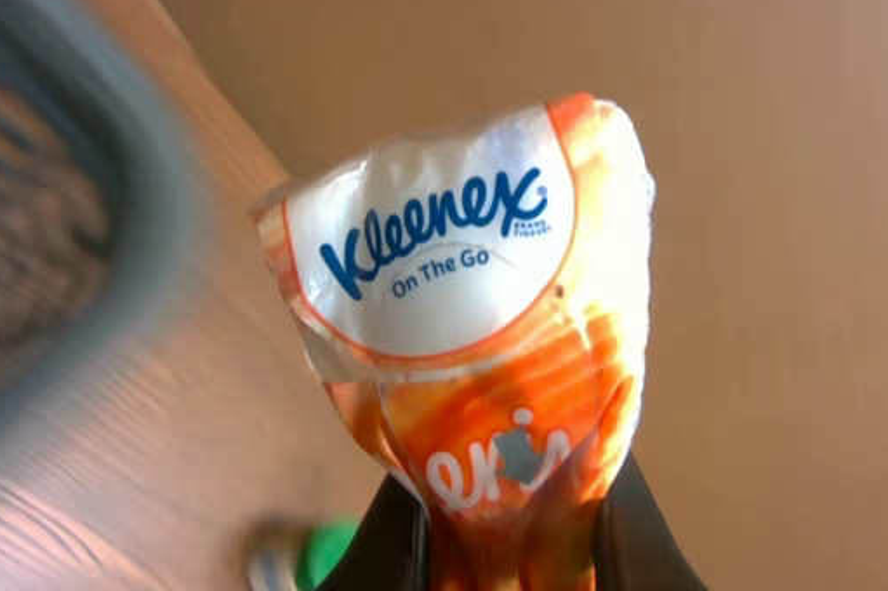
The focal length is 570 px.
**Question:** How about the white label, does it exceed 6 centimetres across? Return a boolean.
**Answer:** False

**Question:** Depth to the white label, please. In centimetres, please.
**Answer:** 7.2 centimetres.

